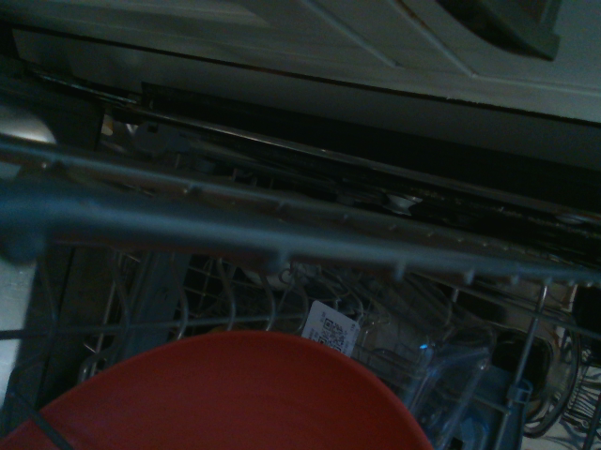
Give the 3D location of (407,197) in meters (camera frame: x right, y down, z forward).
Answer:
(0.085, -0.018, 0.461)

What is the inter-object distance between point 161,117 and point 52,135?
0.430 ft

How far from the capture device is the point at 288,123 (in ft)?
1.606

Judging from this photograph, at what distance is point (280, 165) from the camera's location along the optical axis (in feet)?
1.668

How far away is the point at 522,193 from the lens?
14.76 inches

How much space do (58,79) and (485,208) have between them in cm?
48.2

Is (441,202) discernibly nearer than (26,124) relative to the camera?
Yes

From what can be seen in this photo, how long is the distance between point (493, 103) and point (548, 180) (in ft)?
0.208

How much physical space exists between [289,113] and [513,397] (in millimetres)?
283

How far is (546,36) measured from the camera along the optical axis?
0.154 m

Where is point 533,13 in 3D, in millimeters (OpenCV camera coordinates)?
(62, -56, 155)

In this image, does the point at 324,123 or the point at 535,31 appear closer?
the point at 535,31

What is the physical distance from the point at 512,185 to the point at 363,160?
0.382ft

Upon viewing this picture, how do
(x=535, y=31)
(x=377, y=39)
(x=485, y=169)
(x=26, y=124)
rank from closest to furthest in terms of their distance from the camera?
1. (x=535, y=31)
2. (x=377, y=39)
3. (x=485, y=169)
4. (x=26, y=124)

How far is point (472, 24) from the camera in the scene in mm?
134

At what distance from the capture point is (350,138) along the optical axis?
45.0 cm

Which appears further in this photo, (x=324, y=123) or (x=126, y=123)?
(x=126, y=123)

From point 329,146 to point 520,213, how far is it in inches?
6.23

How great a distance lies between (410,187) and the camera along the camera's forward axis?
437 millimetres

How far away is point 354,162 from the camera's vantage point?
0.455 m

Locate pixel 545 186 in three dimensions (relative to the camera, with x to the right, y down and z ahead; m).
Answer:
(0.154, -0.021, 0.362)

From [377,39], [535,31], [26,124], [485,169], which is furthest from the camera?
[26,124]

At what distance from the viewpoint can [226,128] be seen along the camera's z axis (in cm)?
53.8
